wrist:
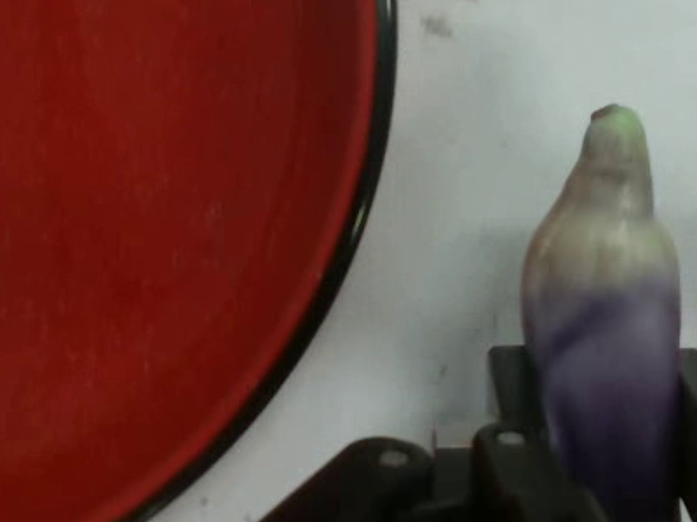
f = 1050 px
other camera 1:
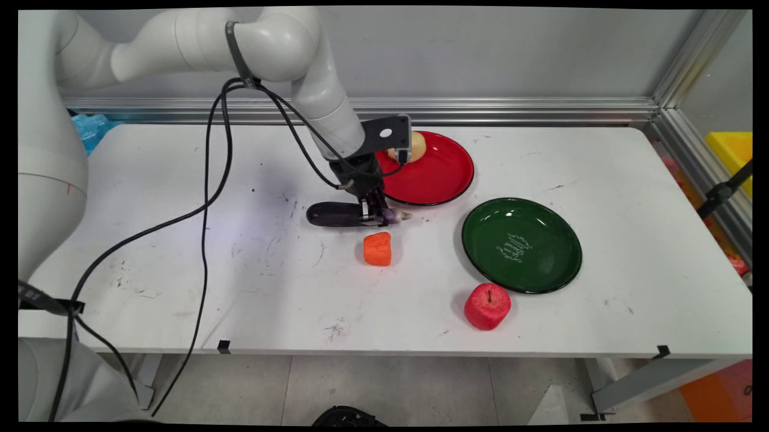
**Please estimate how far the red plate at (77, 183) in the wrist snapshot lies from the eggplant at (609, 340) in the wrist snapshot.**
14.8 cm

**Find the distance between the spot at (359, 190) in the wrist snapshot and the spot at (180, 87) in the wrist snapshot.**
5.9 cm

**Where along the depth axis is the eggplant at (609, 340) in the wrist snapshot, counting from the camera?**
15.4 cm

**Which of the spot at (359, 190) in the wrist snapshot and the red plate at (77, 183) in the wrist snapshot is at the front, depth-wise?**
The spot at (359, 190) in the wrist snapshot

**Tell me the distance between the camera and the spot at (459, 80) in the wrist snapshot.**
24.3 cm

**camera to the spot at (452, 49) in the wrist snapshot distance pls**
24.3 cm

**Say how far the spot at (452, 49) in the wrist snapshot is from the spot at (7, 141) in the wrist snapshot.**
10.8 cm

